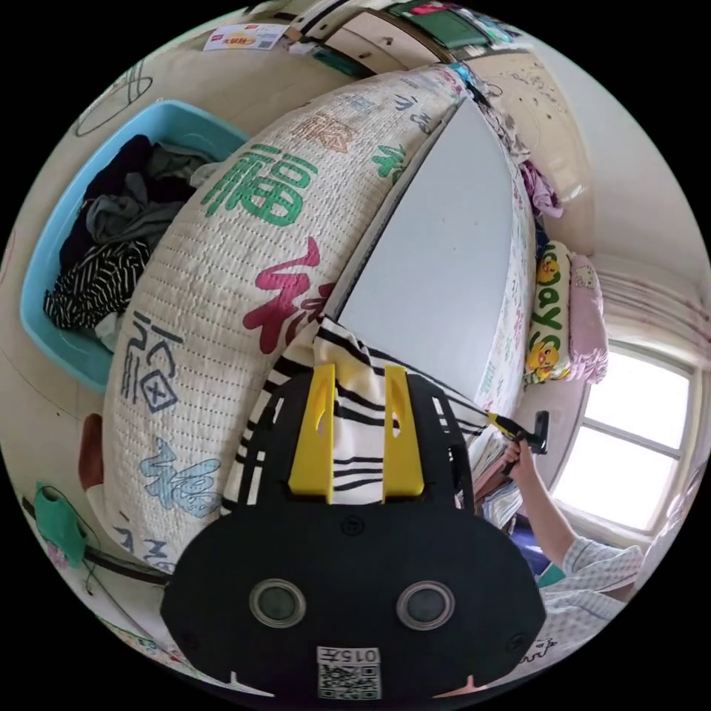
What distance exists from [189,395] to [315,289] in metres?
0.128

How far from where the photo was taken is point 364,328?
18.6cm

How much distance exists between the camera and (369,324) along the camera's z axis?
0.618 ft

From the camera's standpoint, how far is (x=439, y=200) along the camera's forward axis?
222 millimetres

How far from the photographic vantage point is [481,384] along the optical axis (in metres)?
0.443

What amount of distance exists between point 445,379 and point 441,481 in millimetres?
263

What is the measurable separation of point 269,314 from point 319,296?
0.045 meters

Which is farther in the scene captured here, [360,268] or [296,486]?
[360,268]

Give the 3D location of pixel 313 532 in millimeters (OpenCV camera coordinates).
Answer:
(-12, 45, 43)

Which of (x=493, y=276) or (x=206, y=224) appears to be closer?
(x=206, y=224)

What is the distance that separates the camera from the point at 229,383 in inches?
5.32

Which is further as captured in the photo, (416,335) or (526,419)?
(526,419)

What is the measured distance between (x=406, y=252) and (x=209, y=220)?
187mm

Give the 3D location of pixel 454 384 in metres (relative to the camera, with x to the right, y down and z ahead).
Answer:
(0.162, 0.037, 0.327)

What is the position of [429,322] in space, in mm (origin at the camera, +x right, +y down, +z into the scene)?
(88, -50, 246)

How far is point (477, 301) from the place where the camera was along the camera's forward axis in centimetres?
33.1

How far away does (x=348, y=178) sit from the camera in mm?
162

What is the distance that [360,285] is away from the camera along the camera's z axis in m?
0.174

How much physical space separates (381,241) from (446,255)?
12.4 cm

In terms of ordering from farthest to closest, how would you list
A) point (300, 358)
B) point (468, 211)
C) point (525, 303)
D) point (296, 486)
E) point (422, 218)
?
point (525, 303), point (468, 211), point (422, 218), point (300, 358), point (296, 486)

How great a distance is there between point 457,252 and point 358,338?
22.1 centimetres

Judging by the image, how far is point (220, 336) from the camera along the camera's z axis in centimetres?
12.7

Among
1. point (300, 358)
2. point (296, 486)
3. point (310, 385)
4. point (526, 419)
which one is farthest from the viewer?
point (526, 419)
